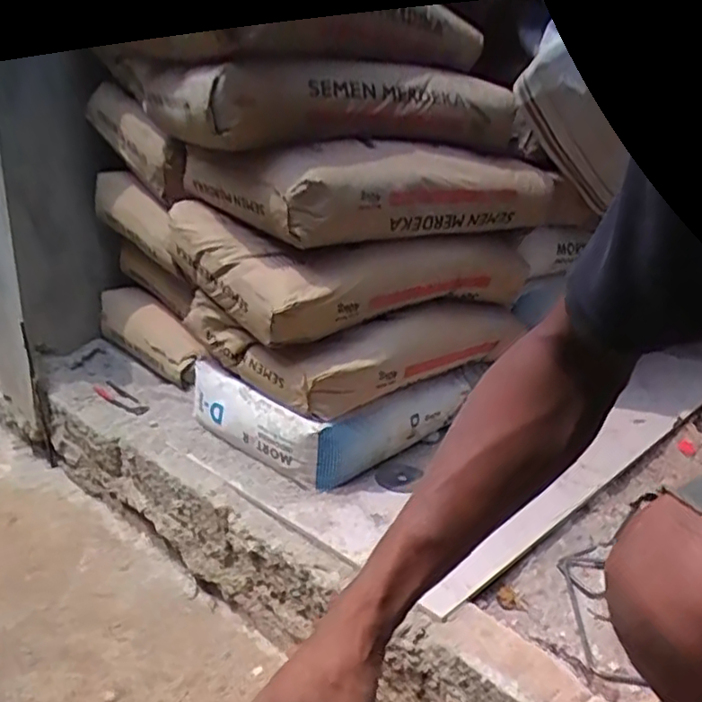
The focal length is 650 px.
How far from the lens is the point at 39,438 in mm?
1522

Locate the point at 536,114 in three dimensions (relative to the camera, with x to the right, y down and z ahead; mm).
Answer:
(339, -433, 1186)

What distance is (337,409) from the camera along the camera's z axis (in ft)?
3.152

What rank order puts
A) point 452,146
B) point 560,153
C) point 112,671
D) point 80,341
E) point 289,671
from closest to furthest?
1. point 289,671
2. point 112,671
3. point 452,146
4. point 560,153
5. point 80,341

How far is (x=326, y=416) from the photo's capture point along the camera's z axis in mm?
960

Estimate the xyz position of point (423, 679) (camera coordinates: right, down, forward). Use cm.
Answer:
(8.4, 38.3, 75.7)

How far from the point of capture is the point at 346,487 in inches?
39.86

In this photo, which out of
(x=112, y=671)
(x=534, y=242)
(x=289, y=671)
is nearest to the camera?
(x=289, y=671)

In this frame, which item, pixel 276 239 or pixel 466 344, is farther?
pixel 466 344

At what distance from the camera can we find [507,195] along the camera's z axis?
3.761 ft

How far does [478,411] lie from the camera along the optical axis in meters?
0.440

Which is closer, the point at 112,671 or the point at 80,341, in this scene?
the point at 112,671

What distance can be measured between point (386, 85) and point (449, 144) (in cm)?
15.6

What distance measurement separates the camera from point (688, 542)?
0.991ft

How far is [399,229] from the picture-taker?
1001mm

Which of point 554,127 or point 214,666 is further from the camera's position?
point 554,127

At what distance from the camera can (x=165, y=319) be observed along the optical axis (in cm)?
131.9

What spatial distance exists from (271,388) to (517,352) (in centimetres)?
61.2

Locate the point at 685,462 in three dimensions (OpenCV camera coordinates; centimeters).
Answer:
(63.4, 21.2, 122.9)

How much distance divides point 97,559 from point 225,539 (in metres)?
0.339

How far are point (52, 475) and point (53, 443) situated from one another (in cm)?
7.4

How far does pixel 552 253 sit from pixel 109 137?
0.971 metres

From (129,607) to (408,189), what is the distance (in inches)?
32.07
